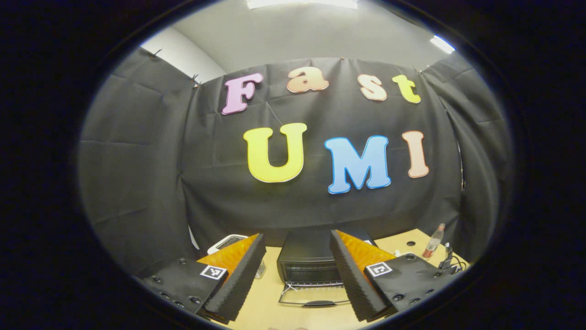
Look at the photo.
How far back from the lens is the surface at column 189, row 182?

780 millimetres.

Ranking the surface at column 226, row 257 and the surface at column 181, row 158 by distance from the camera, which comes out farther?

The surface at column 181, row 158.

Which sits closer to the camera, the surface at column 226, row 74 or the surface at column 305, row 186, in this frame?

The surface at column 305, row 186.

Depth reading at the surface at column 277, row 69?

814 millimetres.

